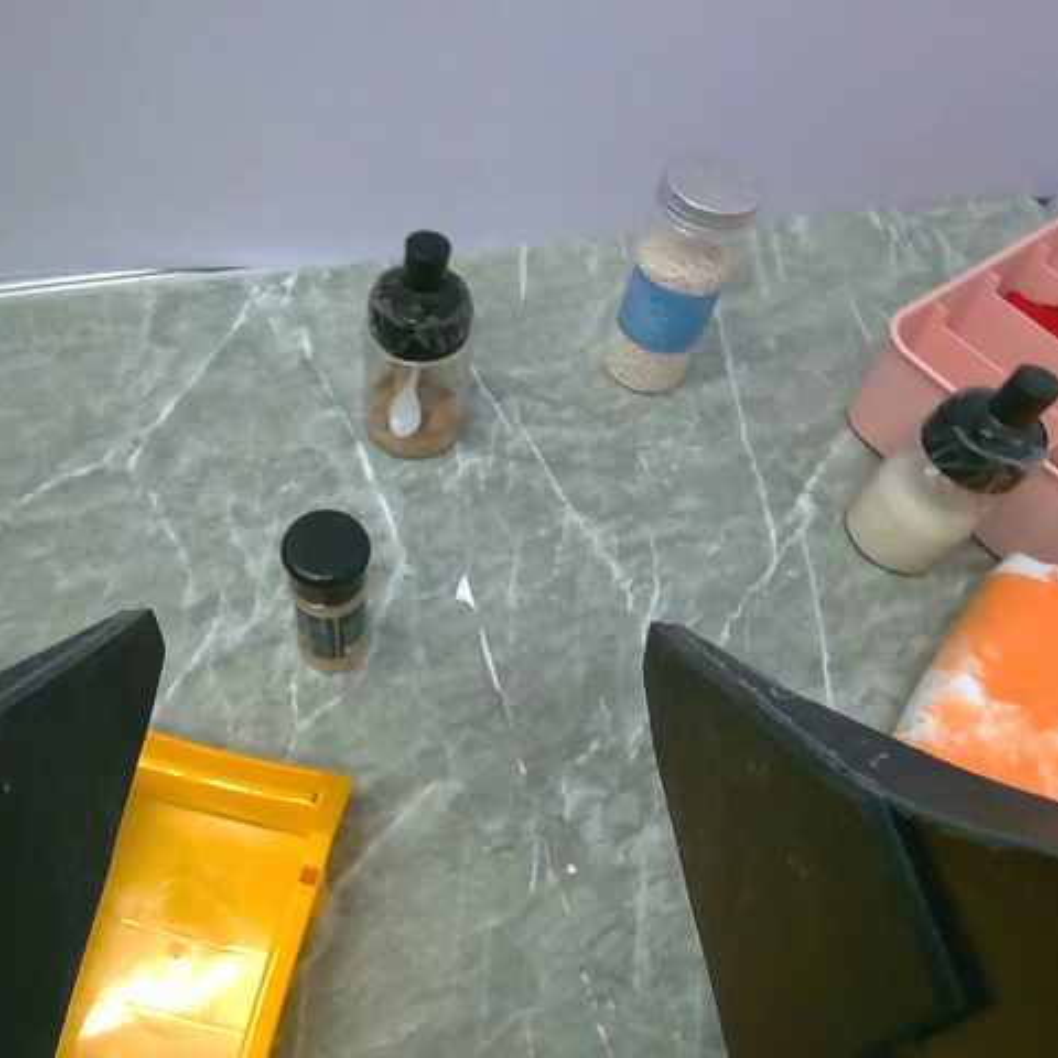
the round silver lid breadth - 5.6cm.
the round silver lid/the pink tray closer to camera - The round silver lid.
